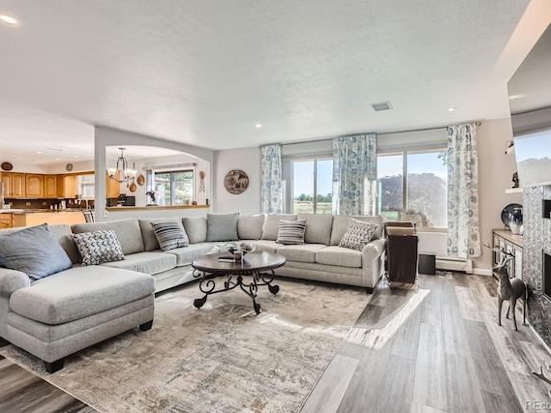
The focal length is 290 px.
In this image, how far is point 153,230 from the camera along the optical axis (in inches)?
163

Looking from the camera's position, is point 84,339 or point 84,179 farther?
point 84,179

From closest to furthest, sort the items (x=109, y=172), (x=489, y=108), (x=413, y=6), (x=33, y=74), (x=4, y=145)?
(x=413, y=6) < (x=33, y=74) < (x=489, y=108) < (x=4, y=145) < (x=109, y=172)

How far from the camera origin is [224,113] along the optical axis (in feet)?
14.1

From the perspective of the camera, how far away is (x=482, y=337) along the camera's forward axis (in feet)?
8.11

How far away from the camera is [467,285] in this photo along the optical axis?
13.2 ft

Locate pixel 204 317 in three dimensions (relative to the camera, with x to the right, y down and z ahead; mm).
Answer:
(-720, 1137, 2916)

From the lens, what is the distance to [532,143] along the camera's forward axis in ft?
7.38

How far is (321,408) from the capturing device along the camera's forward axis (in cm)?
164

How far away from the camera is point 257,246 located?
4635 millimetres

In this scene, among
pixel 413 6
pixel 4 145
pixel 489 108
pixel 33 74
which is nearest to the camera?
pixel 413 6

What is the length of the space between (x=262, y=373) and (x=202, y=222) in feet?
11.2

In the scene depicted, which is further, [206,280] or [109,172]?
[109,172]

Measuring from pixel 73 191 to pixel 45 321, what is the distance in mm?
9287

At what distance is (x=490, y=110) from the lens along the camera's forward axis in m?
4.13

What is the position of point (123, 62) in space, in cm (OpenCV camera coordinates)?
(-143, -136, 269)

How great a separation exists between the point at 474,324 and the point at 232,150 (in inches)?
233

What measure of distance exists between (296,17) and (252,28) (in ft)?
1.16

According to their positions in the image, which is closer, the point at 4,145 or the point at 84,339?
the point at 84,339

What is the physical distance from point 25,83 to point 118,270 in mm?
2383

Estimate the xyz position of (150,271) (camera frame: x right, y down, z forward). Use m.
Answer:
(-1.49, 0.77, 3.41)

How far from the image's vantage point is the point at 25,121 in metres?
4.68

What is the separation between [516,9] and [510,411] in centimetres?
254
